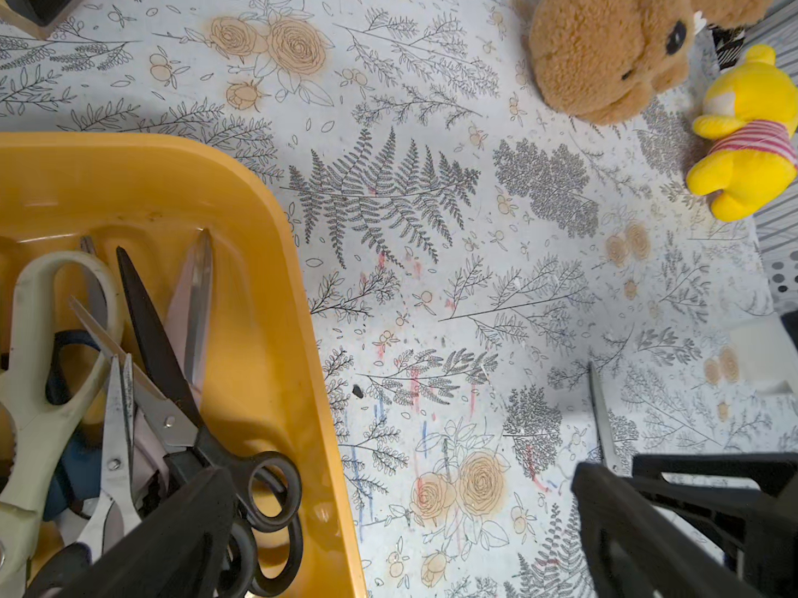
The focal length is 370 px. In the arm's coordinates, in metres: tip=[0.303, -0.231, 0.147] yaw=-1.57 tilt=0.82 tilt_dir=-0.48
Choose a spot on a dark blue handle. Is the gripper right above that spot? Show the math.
Dark blue handle: at (72, 478)
Where the gripper would land: (320, 437)
Offset right in the picture ≈ -0.092 m
Offset up in the picture ≈ -0.015 m
Picture right, in the arm's axes = (cos(yaw), sin(yaw)) = (cos(-1.57), sin(-1.57)) = (0.001, -1.000)
Picture up, in the arm's axes = (-sin(yaw), cos(yaw)) = (1.000, 0.001)
Move = offset right × picture right + offset up × picture up = -0.092 × (0.001, -1.000) + (-0.015) × (1.000, 0.001) = (-0.015, 0.092) m
New position = tip + move = (0.303, -0.231) + (-0.015, 0.092) = (0.288, -0.139) m
Length of the move = √((-0.015)² + 0.092²) = 0.093 m
Lined up (within 0.02 m)? 0.093 ≥ 0.02, so no
